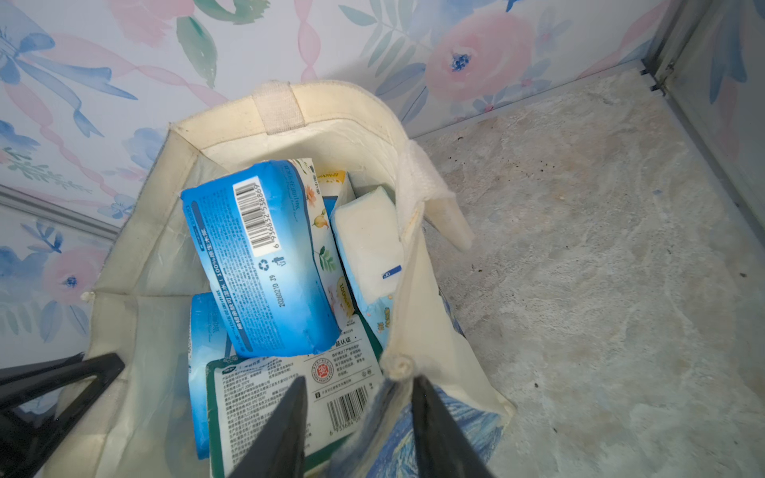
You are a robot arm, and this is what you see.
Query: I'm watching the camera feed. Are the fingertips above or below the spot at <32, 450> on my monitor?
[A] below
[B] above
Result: B
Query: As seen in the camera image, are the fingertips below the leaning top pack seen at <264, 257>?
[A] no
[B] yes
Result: B
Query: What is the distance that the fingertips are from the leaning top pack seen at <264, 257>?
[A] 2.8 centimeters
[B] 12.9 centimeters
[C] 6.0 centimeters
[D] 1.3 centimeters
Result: B
